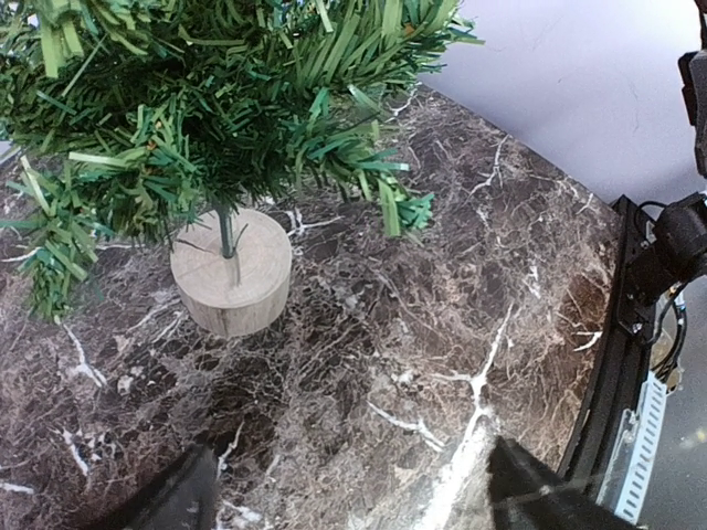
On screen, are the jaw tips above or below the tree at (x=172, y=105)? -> Below
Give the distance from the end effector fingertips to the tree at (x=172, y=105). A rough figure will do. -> Roughly 13 centimetres
